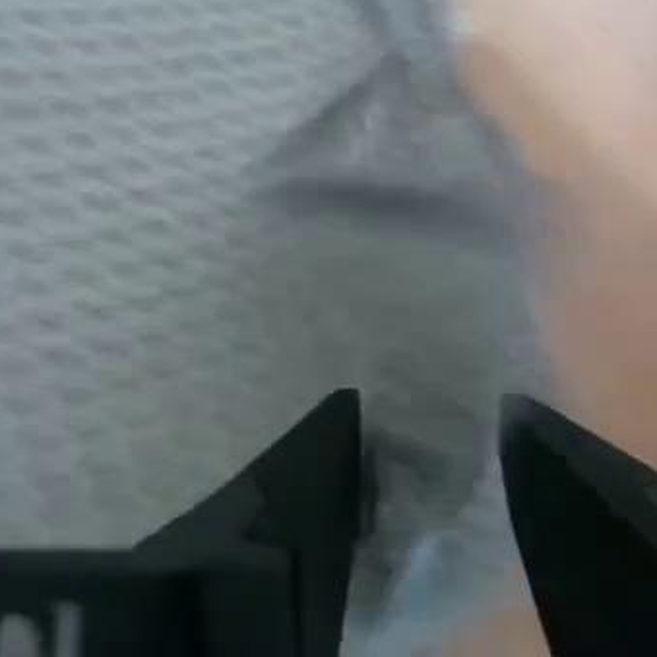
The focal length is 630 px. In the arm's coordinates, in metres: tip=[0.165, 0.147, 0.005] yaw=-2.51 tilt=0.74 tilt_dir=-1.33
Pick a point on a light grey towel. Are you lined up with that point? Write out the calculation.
Light grey towel: pixel (136, 194)
Going straight down, the gripper lands at: (394, 430)
Gap right in the image ≈ -0.055 m
Gap up in the image ≈ 0.044 m
Image right, in the arm's axes = (cos(yaw), sin(yaw)) = (cos(-2.51), sin(-2.51)) = (-0.807, -0.590)
Image up, in the arm's axes = (-sin(yaw), cos(yaw)) = (0.590, -0.807)
Move = gap right × image right + gap up × image up = -0.055 × (-0.807, -0.590) + 0.044 × (0.590, -0.807) = (0.070, -0.003) m
Goal = tip + move = (0.165, 0.147) + (0.070, -0.003) = (0.235, 0.144) m
Length of the move = √(0.070² + (-0.003)²) = 0.070 m
Lined up (within 0.02 m)? 0.070 ≥ 0.02, so no
